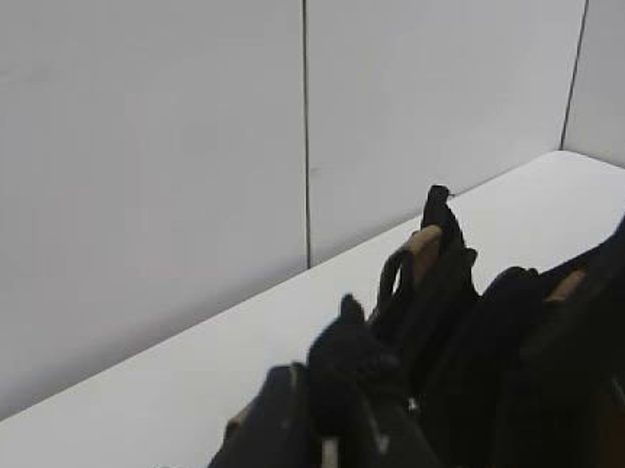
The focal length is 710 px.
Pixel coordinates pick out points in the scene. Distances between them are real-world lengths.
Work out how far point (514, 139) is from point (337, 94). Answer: 0.296 m
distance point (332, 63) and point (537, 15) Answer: 0.286 m
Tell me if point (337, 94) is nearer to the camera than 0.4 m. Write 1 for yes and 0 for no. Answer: 0
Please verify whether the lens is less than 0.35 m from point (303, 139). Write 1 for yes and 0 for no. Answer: 0
